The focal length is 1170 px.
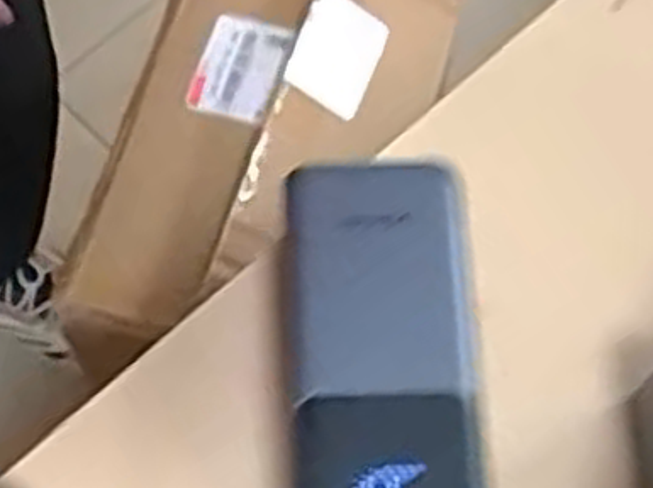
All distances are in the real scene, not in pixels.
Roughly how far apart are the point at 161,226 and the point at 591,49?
39.2 cm

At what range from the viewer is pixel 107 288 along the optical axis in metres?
0.765

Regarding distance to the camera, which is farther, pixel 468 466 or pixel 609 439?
pixel 609 439

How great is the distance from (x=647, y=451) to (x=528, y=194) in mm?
154

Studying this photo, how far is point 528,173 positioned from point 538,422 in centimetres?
12.8

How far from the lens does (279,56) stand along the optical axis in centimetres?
80.9

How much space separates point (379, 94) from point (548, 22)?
0.977ft

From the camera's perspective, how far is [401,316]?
0.338 m

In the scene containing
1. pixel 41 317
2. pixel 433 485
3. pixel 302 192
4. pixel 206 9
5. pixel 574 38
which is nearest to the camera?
pixel 433 485

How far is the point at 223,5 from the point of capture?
84.7 cm

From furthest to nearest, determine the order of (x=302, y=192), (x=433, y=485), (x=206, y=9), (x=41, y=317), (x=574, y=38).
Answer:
1. (x=41, y=317)
2. (x=206, y=9)
3. (x=574, y=38)
4. (x=302, y=192)
5. (x=433, y=485)

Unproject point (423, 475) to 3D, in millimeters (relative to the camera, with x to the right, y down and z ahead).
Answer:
(26, 63, 316)

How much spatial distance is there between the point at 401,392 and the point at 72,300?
477 mm

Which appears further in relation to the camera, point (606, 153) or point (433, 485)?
point (606, 153)

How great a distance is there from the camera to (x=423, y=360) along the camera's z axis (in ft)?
1.091

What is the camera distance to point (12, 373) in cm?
118.2

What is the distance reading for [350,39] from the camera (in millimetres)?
763

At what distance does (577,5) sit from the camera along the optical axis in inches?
18.00

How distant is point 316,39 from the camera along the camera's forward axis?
76.1 cm

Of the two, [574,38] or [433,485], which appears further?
[574,38]

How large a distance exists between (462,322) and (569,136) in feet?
0.524

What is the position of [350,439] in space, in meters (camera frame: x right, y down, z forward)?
(0.006, 0.053, 0.317)

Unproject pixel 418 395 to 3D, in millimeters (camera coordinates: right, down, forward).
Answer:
(25, 42, 326)
